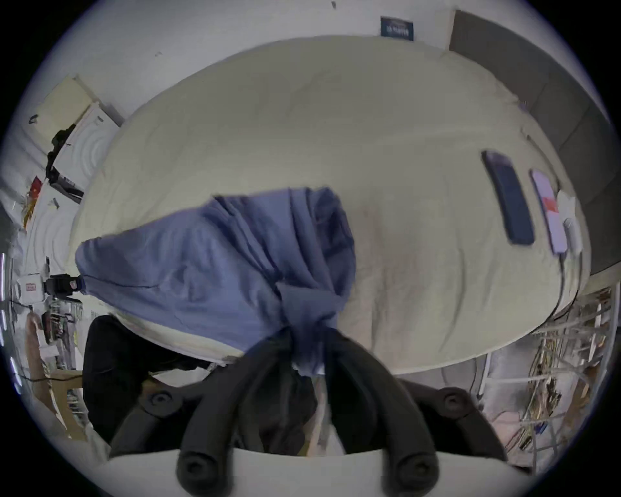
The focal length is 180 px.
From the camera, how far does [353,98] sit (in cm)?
22.8

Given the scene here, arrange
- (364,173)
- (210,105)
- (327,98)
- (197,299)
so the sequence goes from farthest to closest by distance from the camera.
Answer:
(210,105) → (327,98) → (364,173) → (197,299)

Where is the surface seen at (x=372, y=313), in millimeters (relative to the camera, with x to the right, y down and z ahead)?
(57, 59, 155)

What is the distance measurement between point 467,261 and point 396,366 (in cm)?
13.0

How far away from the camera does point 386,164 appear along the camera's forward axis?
18.9 cm

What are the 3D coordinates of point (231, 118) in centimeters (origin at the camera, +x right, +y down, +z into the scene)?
(-14.4, -23.6, 25.8)

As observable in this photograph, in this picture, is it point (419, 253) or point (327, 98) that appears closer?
point (419, 253)

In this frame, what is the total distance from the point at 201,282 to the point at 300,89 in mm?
351

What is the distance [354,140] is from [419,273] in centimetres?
17.5

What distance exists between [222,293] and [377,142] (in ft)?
0.806

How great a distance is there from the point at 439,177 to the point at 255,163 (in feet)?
0.763

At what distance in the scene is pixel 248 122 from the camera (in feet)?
0.802

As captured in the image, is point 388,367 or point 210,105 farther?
point 210,105

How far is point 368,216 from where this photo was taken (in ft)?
0.582

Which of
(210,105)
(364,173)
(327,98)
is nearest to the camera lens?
(364,173)

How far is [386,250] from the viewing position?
0.167m

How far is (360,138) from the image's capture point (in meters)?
0.203

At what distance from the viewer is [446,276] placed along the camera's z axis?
151mm

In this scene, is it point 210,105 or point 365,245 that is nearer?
point 365,245

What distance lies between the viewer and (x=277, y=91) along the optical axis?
26.3 centimetres

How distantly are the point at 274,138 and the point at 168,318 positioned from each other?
0.270 metres

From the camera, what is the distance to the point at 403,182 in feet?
0.593

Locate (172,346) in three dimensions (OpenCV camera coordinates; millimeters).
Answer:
(-195, 138, 187)
